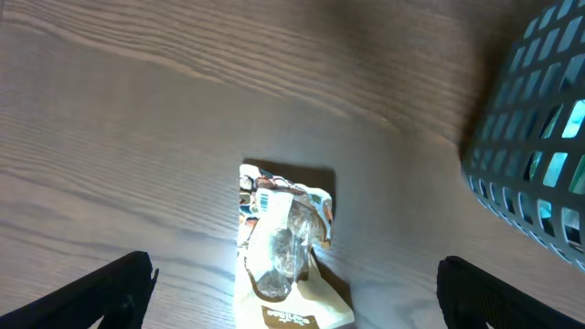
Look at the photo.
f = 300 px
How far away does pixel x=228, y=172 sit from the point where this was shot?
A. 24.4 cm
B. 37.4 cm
B
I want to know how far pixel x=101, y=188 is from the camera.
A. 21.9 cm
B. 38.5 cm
B
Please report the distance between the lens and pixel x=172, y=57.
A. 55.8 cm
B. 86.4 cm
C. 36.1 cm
C
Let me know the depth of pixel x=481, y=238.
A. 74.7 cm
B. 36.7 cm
B
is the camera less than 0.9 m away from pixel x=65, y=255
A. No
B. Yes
B
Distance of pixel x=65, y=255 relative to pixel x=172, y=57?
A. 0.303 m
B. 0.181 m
A
